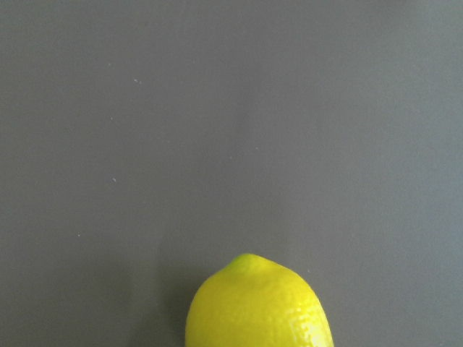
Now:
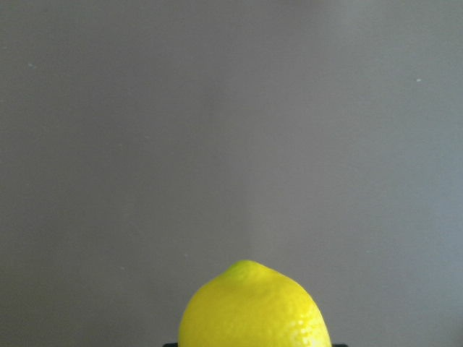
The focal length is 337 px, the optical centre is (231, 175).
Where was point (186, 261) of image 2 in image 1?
[307, 277]
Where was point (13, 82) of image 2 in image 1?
[127, 101]
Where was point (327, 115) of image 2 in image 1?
[441, 116]
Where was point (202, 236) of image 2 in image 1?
[321, 251]
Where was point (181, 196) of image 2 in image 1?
[298, 210]
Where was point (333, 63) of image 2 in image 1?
[444, 61]
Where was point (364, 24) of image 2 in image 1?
out of view
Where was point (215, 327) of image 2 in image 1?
moved
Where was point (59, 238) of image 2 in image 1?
[181, 257]
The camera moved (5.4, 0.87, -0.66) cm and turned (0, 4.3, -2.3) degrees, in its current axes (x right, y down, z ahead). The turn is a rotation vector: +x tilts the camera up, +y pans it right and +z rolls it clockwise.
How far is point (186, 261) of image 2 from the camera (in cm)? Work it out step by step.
Match in image 1: (307, 277)
Lens distortion: small
Corrected for the turn = (307, 277) rotated by (0, -4.3, 2.3) degrees = (277, 278)
Disparity in x = 277 - 186 = 91 px
Pixels from centre = 277 - 231 = 46 px
Depth = (focal length * move right - pixels from centre * move ahead) / disparity = (337 * 5.4 - 46 * (-0.66)) / 91 = (1819.8 - (-30.36)) / 91 = 1850.16 / 91 = 20.3 cm
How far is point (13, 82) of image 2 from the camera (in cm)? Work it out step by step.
Match in image 1: (127, 101)
Lens distortion: small
Corrected for the turn = (127, 101) rotated by (0, -4.3, 2.3) degrees = (102, 94)
Disparity in x = 102 - 13 = 89 px
Pixels from centre = 102 - 231 = -129 px
Depth = (focal length * move right - pixels from centre * move ahead) / disparity = (337 * 5.4 - (-129) * (-0.66)) / 89 = (1819.8 - 85.14) / 89 = 1734.66 / 89 = 19.5 cm
